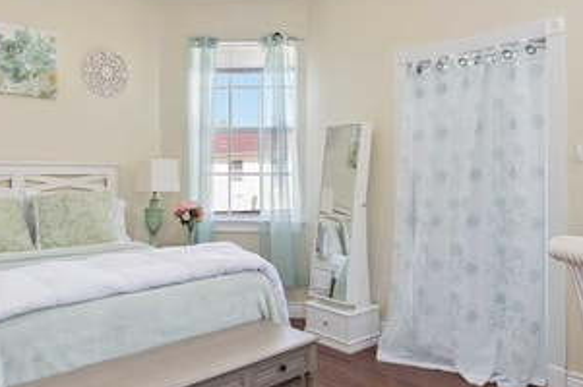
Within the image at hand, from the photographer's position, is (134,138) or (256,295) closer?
(256,295)

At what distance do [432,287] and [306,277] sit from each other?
125 centimetres

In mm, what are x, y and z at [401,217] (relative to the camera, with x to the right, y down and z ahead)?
(767, 160, 3619)

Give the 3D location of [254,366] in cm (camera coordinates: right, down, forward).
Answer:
(-16, 71, 208)

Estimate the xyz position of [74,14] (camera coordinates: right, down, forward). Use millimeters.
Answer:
(-1758, -1451, 3845)

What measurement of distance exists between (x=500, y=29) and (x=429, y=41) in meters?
0.50

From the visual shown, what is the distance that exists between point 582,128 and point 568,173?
0.26 meters

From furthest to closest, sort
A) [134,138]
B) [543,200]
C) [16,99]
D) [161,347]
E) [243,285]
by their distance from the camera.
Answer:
[134,138] → [16,99] → [543,200] → [243,285] → [161,347]

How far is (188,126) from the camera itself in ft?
14.2

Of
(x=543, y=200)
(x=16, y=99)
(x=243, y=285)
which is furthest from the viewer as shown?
(x=16, y=99)

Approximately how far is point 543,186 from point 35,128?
11.5 ft

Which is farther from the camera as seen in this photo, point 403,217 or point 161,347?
point 403,217

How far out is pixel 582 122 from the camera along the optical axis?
9.53 feet

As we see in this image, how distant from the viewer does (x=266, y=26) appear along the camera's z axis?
4.36 meters

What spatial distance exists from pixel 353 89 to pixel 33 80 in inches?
97.5

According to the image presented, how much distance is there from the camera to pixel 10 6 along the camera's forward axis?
138 inches

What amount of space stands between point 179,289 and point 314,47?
8.98ft

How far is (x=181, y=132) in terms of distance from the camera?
439 cm

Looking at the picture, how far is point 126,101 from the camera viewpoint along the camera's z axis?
4171mm

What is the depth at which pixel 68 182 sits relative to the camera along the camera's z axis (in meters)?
3.79

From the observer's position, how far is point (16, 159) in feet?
11.7

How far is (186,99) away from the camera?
434 cm

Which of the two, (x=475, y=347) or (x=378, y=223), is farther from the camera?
(x=378, y=223)
